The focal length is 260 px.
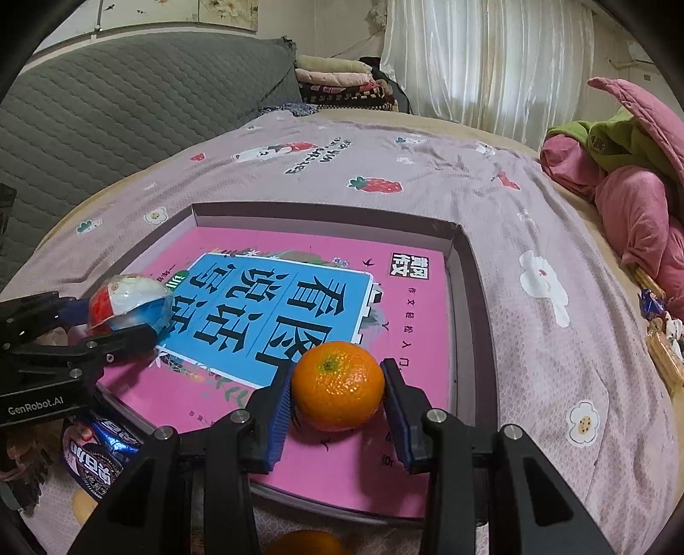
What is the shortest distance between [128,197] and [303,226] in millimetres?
440

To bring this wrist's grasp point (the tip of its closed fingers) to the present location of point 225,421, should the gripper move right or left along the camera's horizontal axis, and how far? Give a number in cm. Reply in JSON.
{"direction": "left", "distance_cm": 3.7}

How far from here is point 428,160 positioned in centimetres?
44.9

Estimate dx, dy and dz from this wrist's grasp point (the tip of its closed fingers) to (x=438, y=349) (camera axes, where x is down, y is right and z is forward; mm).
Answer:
(-6, 58, 18)

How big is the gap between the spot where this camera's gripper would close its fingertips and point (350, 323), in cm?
4.3

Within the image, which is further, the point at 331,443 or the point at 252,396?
the point at 331,443

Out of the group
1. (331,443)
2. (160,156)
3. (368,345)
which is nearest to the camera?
(331,443)

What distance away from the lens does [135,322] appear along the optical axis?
123 mm

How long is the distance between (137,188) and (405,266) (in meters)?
0.578

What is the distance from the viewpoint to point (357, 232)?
241 millimetres

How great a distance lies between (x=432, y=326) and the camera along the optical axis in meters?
0.161

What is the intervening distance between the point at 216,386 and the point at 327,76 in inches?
74.70

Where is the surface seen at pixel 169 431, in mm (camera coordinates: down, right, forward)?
(41, -53, 61)

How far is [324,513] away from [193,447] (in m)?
0.047

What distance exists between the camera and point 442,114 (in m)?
1.893

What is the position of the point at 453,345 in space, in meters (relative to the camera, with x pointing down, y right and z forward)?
(0.029, 0.069, 0.148)

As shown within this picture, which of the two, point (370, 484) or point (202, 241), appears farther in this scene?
point (202, 241)

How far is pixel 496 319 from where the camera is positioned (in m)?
0.169

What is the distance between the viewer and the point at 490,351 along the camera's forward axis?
0.373ft

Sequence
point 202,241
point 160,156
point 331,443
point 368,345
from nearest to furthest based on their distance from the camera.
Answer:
point 331,443
point 368,345
point 202,241
point 160,156

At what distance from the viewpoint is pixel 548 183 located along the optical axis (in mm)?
415

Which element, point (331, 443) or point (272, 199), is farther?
point (272, 199)

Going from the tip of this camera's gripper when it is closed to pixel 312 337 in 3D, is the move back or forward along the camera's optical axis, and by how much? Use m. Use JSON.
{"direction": "forward", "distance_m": 0.030}

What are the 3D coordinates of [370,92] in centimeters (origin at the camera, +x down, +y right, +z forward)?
(-138.0, 20.8, 135.0)

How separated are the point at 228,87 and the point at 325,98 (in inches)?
32.91

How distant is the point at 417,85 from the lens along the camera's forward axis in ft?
5.719

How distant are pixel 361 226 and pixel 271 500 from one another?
22.5 cm
